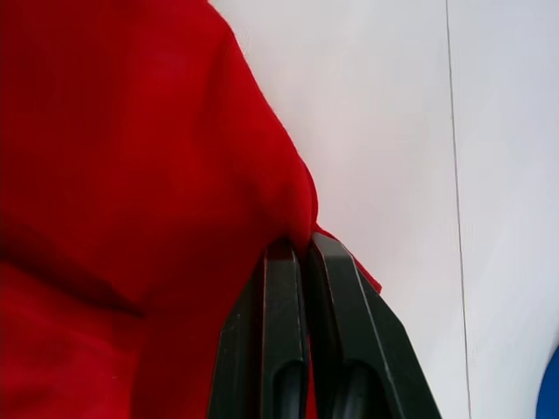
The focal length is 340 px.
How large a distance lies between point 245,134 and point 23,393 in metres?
0.098

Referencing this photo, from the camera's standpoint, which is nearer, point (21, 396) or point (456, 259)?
point (21, 396)

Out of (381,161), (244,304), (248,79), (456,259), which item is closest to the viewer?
(244,304)

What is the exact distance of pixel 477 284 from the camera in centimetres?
21.4

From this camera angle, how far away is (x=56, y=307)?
94mm

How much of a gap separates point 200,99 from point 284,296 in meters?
0.054

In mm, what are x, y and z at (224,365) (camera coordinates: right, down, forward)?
(-9, 26, 57)

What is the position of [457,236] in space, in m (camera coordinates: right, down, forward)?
(0.103, 0.017, 0.196)

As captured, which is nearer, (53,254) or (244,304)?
(244,304)

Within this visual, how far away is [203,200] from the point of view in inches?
3.63

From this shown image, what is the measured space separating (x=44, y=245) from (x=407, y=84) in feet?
0.507

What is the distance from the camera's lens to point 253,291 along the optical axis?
0.070 meters

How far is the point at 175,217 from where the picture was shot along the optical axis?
92 mm

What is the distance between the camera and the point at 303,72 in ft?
0.419

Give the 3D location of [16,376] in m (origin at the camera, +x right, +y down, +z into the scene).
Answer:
(-0.075, 0.048, 0.096)

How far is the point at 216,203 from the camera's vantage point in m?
0.093

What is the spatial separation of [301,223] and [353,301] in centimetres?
2.8

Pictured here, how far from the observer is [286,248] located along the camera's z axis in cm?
7.9

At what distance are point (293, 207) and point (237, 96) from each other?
0.032 m

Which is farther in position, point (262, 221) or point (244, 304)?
point (262, 221)

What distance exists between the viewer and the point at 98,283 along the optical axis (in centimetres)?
9.6

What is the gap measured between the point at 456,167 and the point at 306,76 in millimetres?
106

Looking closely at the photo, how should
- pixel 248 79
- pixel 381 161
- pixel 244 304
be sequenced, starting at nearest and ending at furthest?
pixel 244 304 → pixel 248 79 → pixel 381 161
